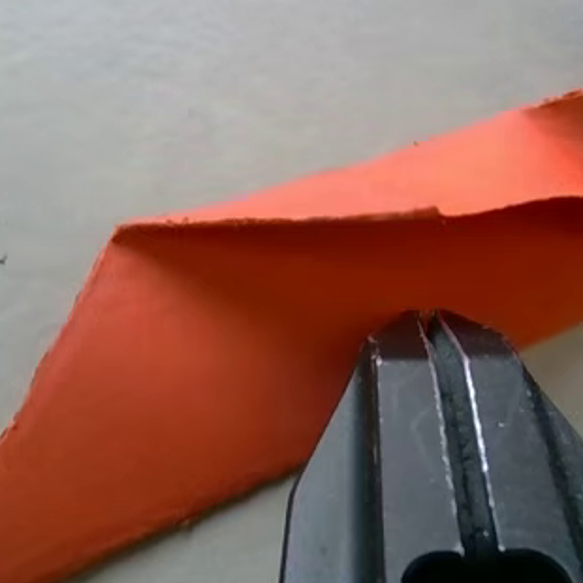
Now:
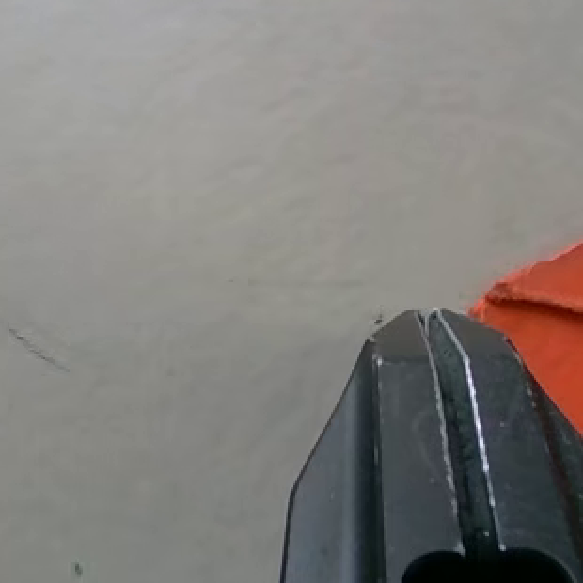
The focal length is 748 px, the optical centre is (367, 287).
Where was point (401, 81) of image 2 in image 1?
[106, 45]
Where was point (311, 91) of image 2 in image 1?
[10, 44]
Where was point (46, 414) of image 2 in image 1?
out of view
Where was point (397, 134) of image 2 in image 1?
[83, 93]
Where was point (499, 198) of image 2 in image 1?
[165, 164]
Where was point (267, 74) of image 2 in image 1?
out of view
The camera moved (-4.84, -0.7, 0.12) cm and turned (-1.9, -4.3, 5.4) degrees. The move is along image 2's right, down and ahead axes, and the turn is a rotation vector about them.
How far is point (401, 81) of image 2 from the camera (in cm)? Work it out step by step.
In image 1: (106, 45)
Lens distortion: small
With the camera's turn undone = (106, 45) rotated by (1.9, 4.3, -5.4) degrees = (143, 46)
Disparity in x = 143 - 401 = -258 px
Pixels from centre = 143 - 367 = -224 px
Depth = (focal length * move right - pixels from centre * move ahead) / disparity = (748 * (-4.84) - (-224) * 0.12) / (-258) = (-3620.32 - (-26.88)) / (-258) = -3593.44 / (-258) = 13.9 cm
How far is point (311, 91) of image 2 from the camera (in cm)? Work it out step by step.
In image 1: (10, 44)
Lens distortion: small
With the camera's turn undone = (10, 44) rotated by (1.9, 4.3, -5.4) degrees = (52, 56)
Disparity in x = 52 - 311 = -259 px
Pixels from centre = 52 - 367 = -315 px
Depth = (focal length * move right - pixels from centre * move ahead) / disparity = (748 * (-4.84) - (-315) * 0.12) / (-259) = (-3620.32 - (-37.8)) / (-259) = -3582.52 / (-259) = 13.8 cm
